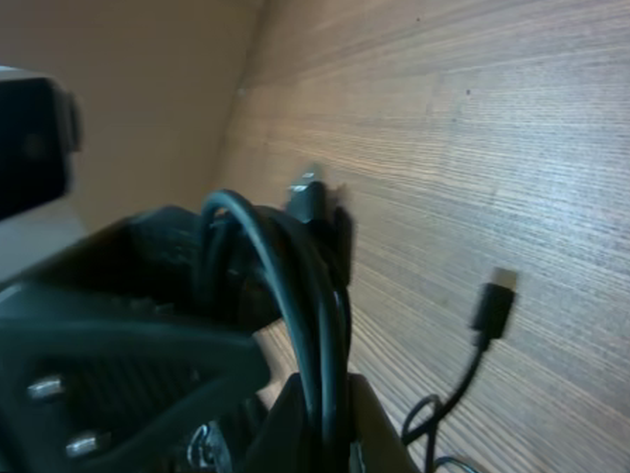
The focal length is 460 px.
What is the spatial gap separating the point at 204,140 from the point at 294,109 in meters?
0.33

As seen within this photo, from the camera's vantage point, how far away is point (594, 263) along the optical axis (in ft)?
0.80

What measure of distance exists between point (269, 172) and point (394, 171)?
0.972ft

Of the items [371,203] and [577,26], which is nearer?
[577,26]

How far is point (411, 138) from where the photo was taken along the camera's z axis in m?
0.41

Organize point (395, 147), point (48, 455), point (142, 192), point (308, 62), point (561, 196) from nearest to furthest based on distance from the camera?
point (48, 455) < point (561, 196) < point (395, 147) < point (308, 62) < point (142, 192)

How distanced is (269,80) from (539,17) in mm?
528

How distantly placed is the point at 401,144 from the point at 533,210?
162mm

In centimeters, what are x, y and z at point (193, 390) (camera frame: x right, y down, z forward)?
(-3.1, 3.9, 11.7)

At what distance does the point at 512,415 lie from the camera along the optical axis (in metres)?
0.27

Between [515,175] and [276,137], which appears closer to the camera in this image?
[515,175]

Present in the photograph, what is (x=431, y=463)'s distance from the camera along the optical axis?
31.1cm

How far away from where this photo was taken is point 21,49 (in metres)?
0.78

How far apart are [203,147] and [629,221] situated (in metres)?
0.81

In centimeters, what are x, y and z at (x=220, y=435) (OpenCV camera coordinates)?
(-11.2, 23.7, 54.9)

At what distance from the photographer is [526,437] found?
10.18 inches

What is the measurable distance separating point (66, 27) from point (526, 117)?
799mm

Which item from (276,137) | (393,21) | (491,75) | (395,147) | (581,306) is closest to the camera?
(581,306)

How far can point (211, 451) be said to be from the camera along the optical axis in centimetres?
55.8

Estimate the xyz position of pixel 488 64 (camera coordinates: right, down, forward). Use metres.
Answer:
(0.135, -0.134, 0.345)

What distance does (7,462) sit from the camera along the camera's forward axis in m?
0.13

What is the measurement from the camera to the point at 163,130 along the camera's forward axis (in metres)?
0.89

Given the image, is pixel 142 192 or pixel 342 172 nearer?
pixel 342 172
